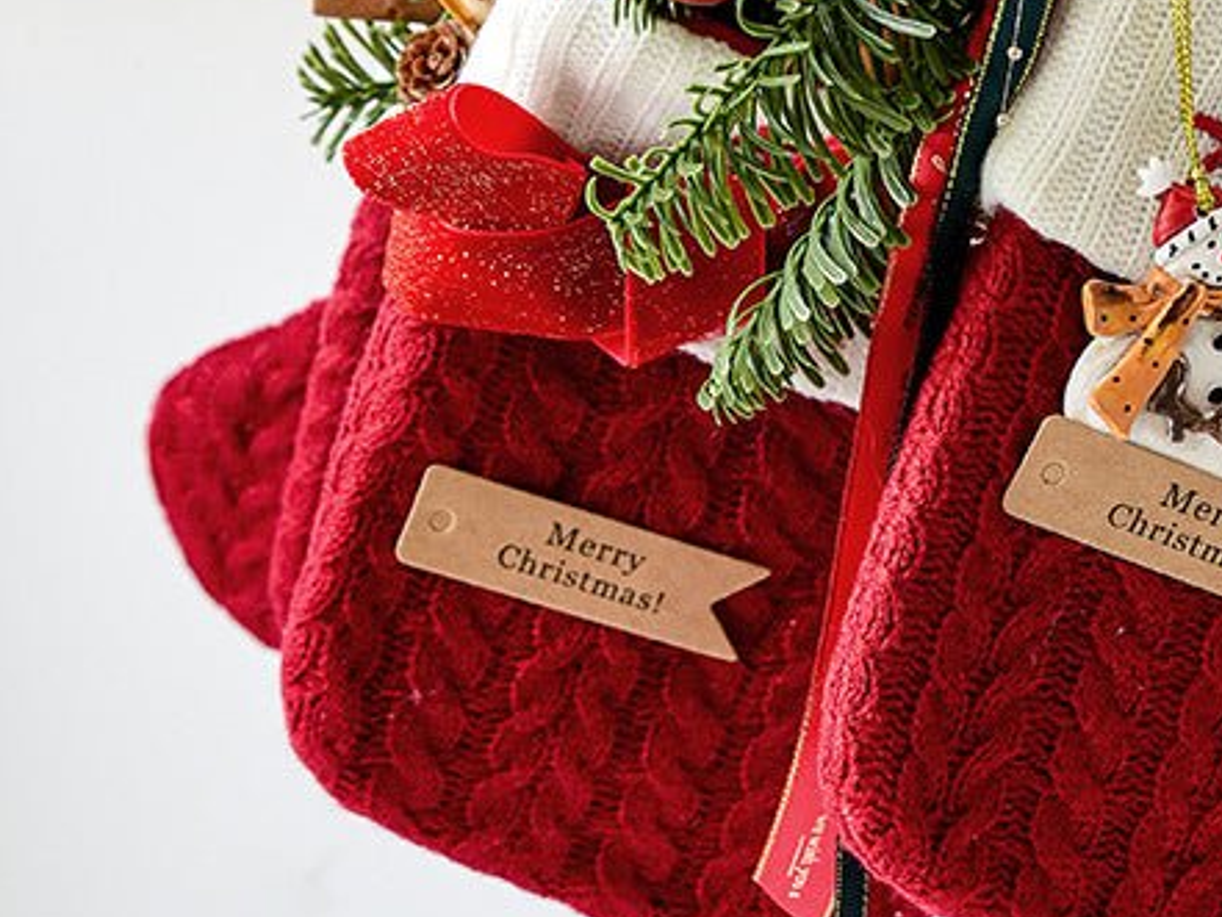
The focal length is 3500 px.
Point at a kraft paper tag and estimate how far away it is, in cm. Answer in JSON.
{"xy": [1184, 522], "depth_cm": 73.4}
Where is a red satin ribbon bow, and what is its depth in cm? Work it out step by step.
Location: (525, 234)
Opposite edges: (353, 139), (707, 333)
Size in pixels = sqrt((707 - 353)**2 + (333 - 139)**2) = 404 px
Actual size ~ 8.7 cm
Depth = focal length * actual size / size in pixels = 3500 * 8.7 / 404 = 75.4 cm
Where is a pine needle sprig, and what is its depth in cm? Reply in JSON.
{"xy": [824, 126], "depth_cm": 72.6}
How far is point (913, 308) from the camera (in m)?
0.750
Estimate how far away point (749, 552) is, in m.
0.789
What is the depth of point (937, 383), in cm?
73.7
